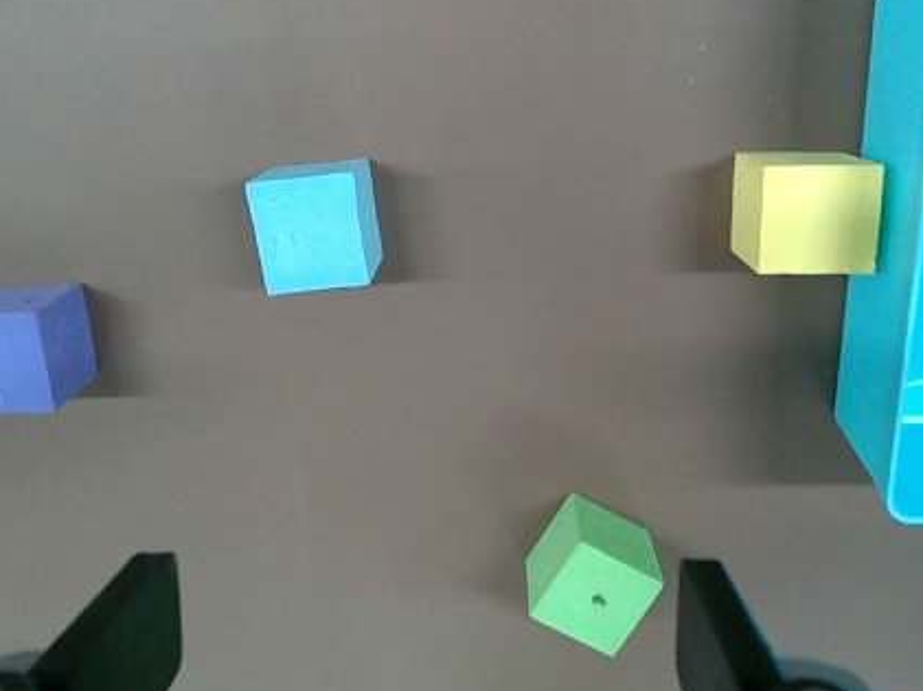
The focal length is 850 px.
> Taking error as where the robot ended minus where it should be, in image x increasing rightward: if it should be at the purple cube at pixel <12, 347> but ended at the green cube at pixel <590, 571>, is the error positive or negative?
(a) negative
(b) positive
(b) positive
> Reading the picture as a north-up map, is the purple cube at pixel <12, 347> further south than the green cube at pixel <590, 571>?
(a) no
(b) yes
(a) no
